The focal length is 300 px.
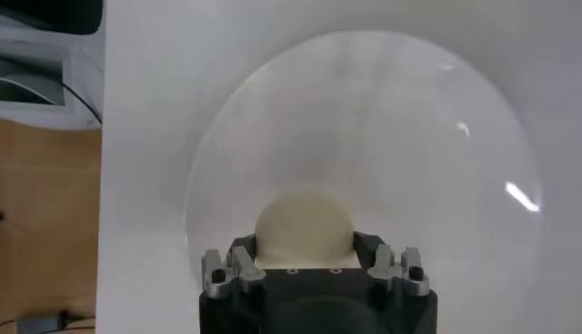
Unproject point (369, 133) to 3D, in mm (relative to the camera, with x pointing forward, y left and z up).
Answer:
(268, -68, 35)

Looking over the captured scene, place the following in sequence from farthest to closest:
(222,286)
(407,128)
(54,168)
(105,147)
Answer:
(54,168) → (407,128) → (105,147) → (222,286)

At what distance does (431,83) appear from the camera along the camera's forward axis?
0.263m

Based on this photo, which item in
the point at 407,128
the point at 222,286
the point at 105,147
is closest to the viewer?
the point at 222,286

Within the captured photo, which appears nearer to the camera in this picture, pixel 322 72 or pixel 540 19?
pixel 322 72

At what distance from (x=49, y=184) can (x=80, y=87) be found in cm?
42.5

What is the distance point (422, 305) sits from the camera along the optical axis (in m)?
0.141

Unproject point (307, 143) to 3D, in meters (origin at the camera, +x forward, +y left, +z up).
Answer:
(0.260, -0.013, 0.025)

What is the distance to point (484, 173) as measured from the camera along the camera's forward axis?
11.01 inches

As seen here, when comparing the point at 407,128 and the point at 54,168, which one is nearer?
the point at 407,128

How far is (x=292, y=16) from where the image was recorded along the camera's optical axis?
25.9 centimetres

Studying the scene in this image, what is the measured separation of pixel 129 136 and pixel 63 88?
25.46 inches

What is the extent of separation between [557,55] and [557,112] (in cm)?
5.5

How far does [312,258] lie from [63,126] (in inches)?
33.23

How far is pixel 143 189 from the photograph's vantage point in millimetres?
250

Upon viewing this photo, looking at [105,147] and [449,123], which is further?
[449,123]

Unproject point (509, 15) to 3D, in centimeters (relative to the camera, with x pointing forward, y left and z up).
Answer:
(28.5, -20.8, 15.1)

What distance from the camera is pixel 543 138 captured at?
0.976ft

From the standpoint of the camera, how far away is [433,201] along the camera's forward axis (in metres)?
0.280

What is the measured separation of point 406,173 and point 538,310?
0.209 meters

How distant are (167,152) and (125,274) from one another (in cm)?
11.0

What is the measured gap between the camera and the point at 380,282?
0.151 meters

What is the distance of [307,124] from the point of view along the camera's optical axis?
25.8cm
